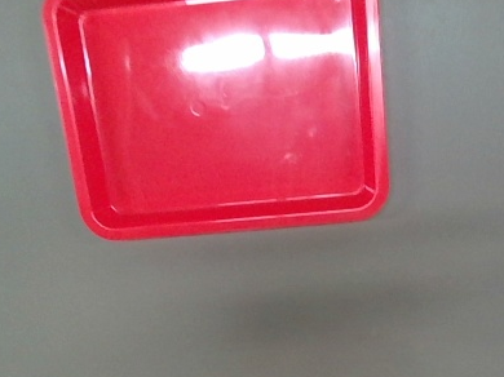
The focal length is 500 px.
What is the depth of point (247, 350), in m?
0.614
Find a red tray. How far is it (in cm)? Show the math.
Location: (219, 85)
Edge pixels: (61, 111), (381, 83)
Size in pixels = √((381 − 61)² + (111 − 83)²) = 321 px
Physical size ≈ 33.0 cm
Depth = focal length × physical size ÷ size in pixels = 500 × 33.0 ÷ 321 = 51.4 cm
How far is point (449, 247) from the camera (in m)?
0.576
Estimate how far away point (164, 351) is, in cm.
61.7
